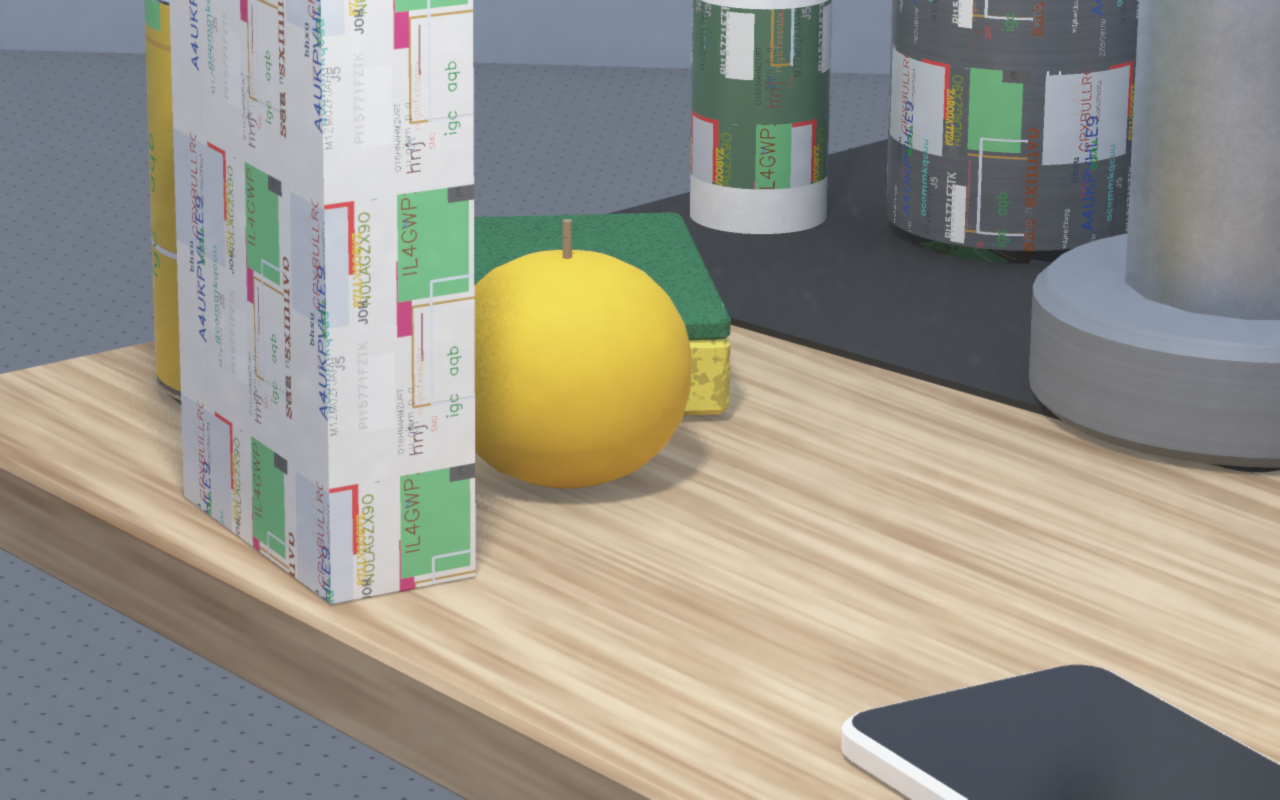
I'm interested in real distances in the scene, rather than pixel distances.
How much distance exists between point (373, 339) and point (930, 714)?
169 millimetres

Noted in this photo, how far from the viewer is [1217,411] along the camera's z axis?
3.467ft

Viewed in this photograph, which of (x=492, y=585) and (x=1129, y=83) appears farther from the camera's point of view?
(x=1129, y=83)

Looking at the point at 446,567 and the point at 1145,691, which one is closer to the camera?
the point at 1145,691

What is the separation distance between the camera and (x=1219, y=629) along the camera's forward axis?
956 mm

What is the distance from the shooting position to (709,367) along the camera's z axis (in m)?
1.095

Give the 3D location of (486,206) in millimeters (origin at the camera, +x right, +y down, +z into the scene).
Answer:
(-151, -190, 3857)

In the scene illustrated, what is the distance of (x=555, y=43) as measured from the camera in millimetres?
4417

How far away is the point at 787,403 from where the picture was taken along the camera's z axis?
1119 millimetres

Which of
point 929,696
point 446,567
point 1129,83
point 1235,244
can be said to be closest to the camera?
point 929,696

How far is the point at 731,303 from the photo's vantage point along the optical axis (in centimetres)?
120.4

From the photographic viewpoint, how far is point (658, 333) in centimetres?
102.7

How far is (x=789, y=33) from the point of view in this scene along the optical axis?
4.129 feet

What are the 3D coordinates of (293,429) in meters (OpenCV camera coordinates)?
(-0.086, 0.007, 0.969)

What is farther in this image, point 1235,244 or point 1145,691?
point 1235,244

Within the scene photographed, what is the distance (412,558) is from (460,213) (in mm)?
88

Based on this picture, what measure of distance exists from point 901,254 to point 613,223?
11.7cm

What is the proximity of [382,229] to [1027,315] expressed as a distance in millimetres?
310

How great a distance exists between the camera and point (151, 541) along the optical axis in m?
1.012

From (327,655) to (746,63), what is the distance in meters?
0.366

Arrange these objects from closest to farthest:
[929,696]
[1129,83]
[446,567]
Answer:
[929,696], [446,567], [1129,83]

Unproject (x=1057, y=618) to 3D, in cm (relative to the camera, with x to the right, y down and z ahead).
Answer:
(10.2, 5.4, 96.2)

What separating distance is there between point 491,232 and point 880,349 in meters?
0.121
